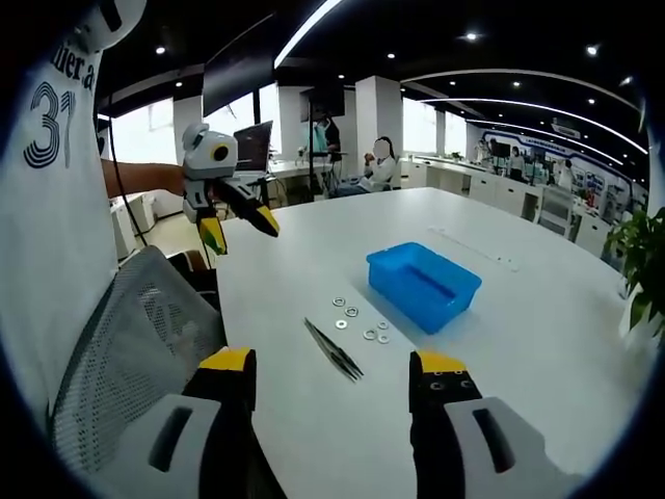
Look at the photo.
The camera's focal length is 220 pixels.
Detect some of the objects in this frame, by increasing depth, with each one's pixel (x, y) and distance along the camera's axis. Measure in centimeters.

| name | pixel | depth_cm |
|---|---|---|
| metal tweezers | [335, 353] | 25.3 |
| blue plastic bin | [429, 288] | 35.8 |
| black computer monitor | [254, 142] | 83.3 |
| black computer monitor | [325, 101] | 163.4 |
| black computer monitor | [502, 150] | 329.7 |

